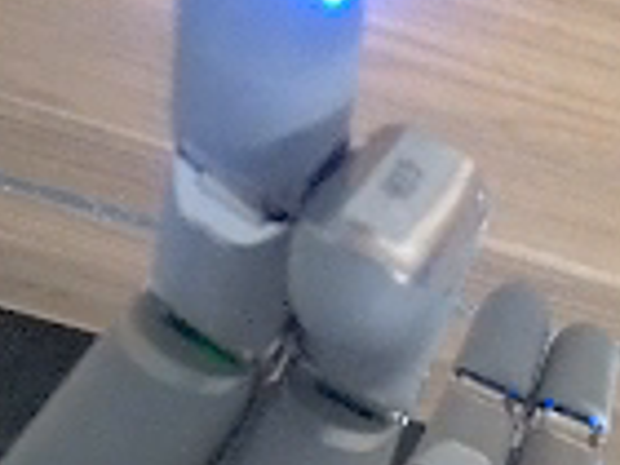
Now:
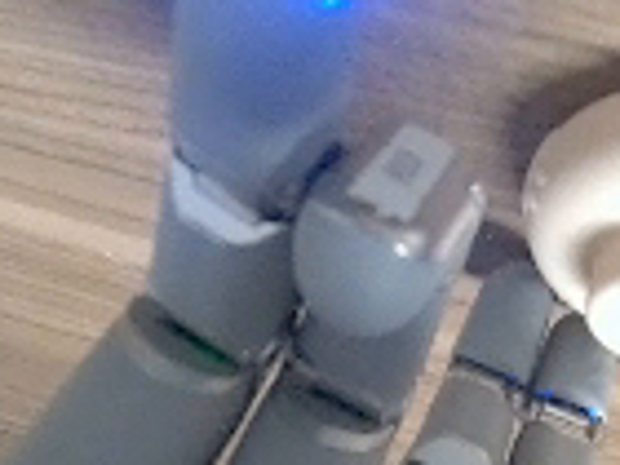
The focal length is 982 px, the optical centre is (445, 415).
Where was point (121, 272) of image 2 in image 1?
out of view
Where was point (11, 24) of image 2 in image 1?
out of view
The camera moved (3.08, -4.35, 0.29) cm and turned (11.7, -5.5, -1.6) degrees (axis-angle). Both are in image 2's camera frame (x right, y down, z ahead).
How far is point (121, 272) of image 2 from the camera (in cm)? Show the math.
Same point in image 1: out of view, so can't triangulate
Depth by eye ≈ 25.2 cm
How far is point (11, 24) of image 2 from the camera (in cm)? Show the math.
Same point in image 1: out of view, so can't triangulate
Depth by eye ≈ 17.6 cm
